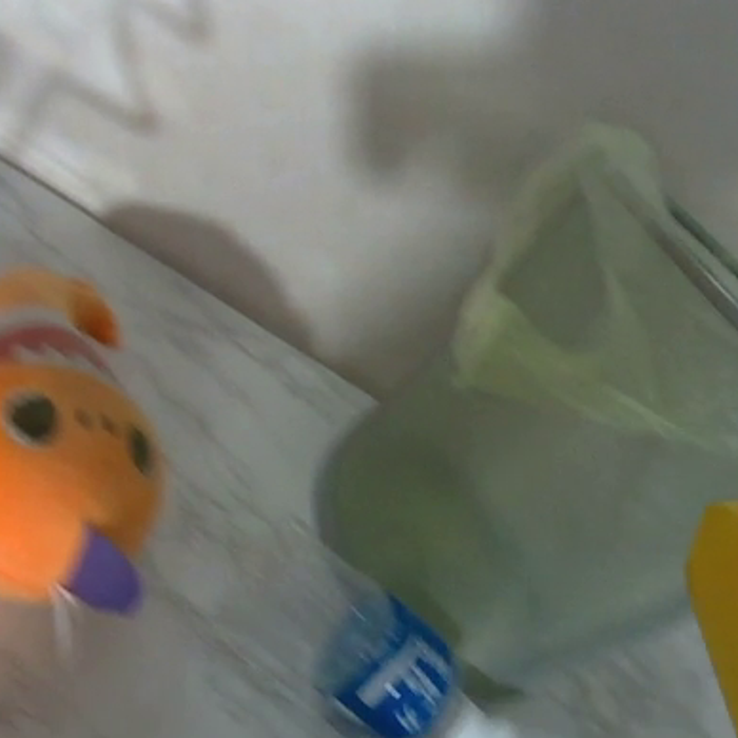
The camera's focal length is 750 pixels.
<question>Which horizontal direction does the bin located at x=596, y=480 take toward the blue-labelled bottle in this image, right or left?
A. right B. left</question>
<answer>B</answer>
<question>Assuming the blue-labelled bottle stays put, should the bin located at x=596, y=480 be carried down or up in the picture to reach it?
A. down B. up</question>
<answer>A</answer>
